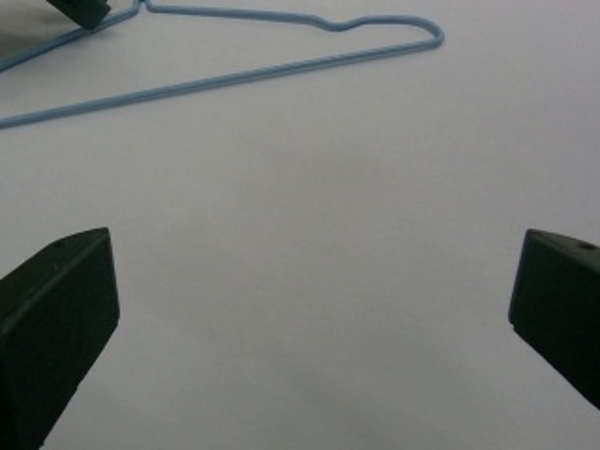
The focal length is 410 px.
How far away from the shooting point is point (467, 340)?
0.573 feet

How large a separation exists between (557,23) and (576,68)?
46mm

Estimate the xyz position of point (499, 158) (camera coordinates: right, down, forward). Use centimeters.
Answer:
(10.6, -3.6, 22.5)

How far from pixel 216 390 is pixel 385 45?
0.236 m

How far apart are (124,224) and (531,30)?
0.287 metres

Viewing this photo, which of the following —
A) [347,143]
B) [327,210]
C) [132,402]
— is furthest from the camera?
[347,143]

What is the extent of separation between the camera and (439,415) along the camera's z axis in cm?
16.0

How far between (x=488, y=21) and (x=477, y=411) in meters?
0.254

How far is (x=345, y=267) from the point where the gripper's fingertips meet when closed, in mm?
83

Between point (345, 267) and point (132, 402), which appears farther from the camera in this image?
point (345, 267)

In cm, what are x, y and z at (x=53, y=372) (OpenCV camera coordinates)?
(-4.2, 2.5, 6.6)

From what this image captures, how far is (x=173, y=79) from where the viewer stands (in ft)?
0.860

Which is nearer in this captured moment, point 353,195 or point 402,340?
point 402,340

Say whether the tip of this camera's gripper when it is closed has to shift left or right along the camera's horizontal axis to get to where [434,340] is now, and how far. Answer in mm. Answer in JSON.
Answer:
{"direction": "right", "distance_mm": 55}

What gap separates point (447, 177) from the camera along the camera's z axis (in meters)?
0.219

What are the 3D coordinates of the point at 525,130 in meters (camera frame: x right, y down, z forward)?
(0.126, -0.053, 0.235)

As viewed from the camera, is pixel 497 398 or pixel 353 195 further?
pixel 353 195

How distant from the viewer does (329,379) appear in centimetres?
16.6

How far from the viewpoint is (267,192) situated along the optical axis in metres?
0.215

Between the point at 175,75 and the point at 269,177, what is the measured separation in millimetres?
108

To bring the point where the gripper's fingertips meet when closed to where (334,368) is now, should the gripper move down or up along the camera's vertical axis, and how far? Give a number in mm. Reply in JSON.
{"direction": "down", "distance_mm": 52}

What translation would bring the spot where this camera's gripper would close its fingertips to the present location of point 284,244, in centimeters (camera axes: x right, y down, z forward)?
(-0.9, 0.3, 8.6)

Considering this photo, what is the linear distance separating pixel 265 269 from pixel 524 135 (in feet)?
0.531

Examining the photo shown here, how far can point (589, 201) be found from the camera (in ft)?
0.690

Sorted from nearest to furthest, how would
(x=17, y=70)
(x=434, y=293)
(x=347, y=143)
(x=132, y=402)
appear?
(x=132, y=402) → (x=434, y=293) → (x=347, y=143) → (x=17, y=70)

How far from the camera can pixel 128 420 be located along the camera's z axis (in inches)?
6.23

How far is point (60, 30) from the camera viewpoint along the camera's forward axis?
0.963 feet
